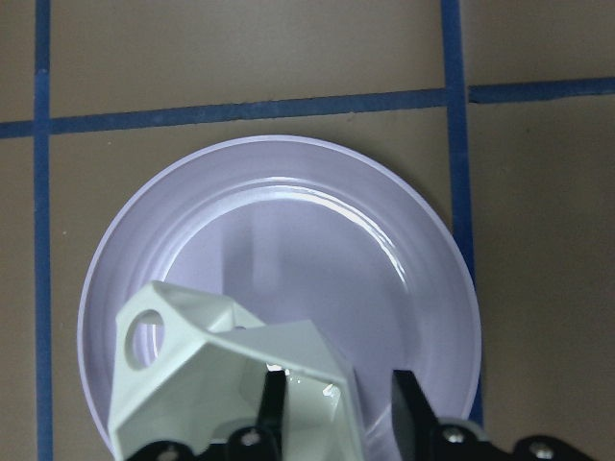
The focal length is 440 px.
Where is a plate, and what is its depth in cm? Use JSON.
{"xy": [295, 226], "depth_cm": 23.6}
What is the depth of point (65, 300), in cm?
25.6
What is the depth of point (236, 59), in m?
0.25
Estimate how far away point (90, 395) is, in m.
0.23
